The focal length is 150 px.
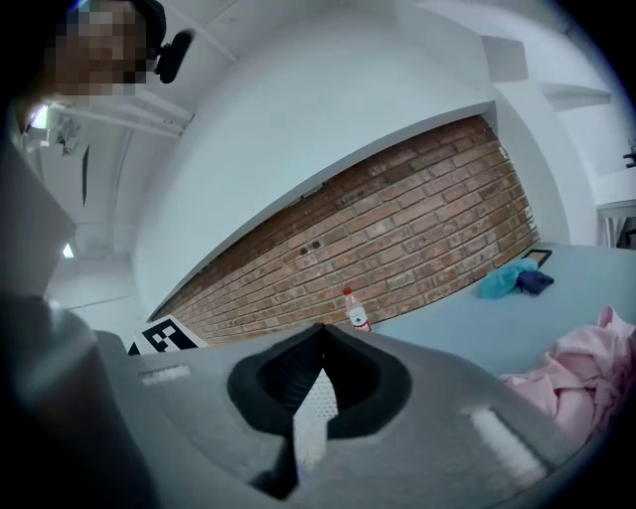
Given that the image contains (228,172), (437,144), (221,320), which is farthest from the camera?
(221,320)

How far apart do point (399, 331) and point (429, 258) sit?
31.2 centimetres

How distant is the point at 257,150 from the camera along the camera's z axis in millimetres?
600

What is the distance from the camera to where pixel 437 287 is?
0.528 metres

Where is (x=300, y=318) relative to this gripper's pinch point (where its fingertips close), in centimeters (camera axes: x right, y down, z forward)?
(-10.0, 30.4, 63.7)

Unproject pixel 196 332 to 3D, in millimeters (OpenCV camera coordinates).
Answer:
(-1290, 850, 1175)

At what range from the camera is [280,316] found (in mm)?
784

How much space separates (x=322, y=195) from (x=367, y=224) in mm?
240

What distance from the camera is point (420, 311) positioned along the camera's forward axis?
531 millimetres

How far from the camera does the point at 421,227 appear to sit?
1.764 feet

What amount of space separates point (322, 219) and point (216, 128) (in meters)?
0.972

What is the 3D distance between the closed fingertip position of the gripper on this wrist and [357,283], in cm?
56.6

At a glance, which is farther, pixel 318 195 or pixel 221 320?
pixel 221 320

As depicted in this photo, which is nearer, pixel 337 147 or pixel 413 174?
pixel 337 147

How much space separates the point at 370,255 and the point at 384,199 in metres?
0.244

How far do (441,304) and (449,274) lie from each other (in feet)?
0.420

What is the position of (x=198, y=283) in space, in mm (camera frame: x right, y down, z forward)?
(-1041, 283, 1053)

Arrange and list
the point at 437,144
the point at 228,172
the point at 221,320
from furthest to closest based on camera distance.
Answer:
the point at 221,320, the point at 228,172, the point at 437,144

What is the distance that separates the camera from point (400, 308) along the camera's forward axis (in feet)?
1.916

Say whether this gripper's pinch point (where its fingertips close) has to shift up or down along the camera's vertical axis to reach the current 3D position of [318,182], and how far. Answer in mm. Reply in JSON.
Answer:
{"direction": "up", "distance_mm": 331}

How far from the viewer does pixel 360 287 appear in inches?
25.06

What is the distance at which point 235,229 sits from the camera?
671mm

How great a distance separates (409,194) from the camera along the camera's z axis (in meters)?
0.543

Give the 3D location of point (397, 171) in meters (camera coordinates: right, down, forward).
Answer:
(0.319, -0.332, 0.549)

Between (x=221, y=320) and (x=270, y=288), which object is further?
(x=221, y=320)

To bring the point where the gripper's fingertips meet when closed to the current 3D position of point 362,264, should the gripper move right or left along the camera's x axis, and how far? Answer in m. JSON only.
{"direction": "right", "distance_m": 0.183}

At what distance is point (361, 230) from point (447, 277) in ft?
1.390
